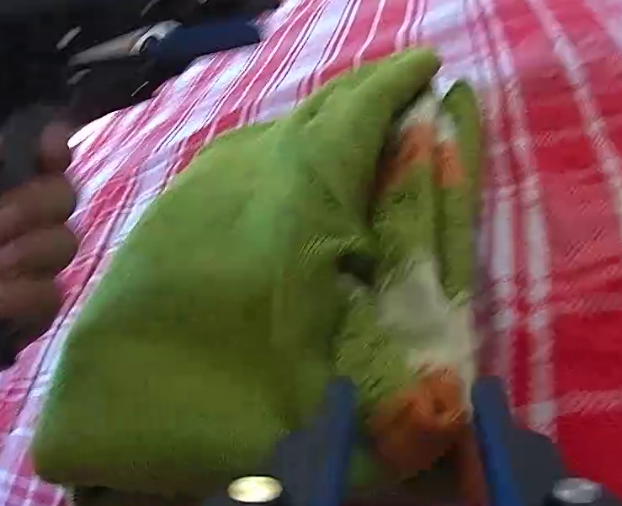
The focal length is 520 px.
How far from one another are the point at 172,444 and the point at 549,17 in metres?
0.36

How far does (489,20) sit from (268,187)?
0.28 meters

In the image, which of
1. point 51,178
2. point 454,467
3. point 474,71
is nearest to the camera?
point 454,467

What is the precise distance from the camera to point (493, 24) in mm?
360

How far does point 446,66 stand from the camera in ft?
1.15

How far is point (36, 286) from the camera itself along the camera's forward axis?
17.7cm

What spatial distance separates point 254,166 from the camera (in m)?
0.23

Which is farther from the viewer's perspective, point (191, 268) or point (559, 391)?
point (191, 268)

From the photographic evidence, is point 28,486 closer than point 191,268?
No

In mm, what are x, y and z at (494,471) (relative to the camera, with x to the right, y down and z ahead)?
(31, 38, 80)

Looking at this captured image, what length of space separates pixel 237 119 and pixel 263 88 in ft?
0.24

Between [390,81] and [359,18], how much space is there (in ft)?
1.24

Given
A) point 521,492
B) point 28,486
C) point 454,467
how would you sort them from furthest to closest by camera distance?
point 28,486
point 454,467
point 521,492

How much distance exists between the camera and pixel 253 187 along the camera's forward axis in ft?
0.71

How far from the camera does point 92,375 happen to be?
17.9cm

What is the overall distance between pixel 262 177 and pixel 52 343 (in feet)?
0.91

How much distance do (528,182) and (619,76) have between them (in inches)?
3.81

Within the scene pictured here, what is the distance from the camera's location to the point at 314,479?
0.275 feet

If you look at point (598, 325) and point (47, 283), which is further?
point (47, 283)

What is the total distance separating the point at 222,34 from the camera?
22.4 centimetres

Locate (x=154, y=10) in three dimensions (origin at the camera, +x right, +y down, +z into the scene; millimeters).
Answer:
(-64, -92, 179)

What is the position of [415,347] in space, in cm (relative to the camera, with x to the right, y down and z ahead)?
(2.9, 2.7, 14.3)

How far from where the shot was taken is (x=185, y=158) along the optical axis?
506 millimetres
